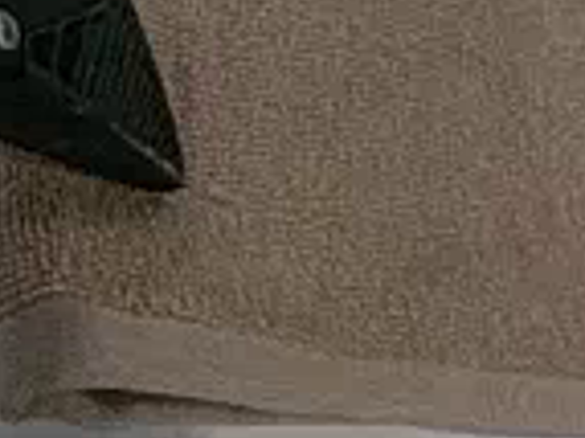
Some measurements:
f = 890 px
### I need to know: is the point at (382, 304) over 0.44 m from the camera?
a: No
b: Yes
a

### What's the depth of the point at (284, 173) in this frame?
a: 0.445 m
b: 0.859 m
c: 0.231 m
c

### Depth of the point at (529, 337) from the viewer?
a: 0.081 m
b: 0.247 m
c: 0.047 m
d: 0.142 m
b

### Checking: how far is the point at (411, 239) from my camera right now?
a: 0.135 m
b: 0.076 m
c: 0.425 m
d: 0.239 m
d

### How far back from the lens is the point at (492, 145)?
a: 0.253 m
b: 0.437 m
a

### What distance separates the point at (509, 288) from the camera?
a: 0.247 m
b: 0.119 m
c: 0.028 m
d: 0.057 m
a

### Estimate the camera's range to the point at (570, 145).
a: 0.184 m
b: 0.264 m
b

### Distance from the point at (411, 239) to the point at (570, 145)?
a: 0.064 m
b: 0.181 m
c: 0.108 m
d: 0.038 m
a

